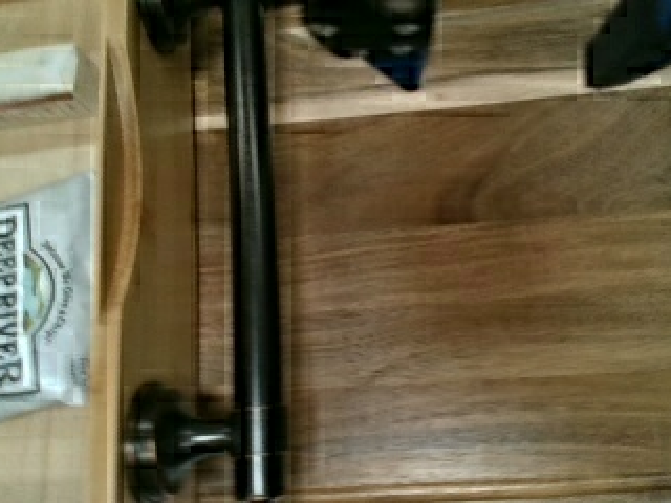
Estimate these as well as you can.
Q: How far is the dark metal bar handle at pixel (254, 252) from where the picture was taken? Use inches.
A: 11.7 inches, roughly.
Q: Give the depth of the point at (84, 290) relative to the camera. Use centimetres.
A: About 33.8 centimetres.
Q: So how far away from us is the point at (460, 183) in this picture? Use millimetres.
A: That's 364 millimetres.
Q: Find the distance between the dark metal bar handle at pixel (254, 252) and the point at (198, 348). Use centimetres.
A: 9.0 centimetres or so.
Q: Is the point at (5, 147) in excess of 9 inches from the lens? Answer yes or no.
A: Yes
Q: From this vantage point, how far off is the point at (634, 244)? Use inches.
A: Depth: 13.4 inches.
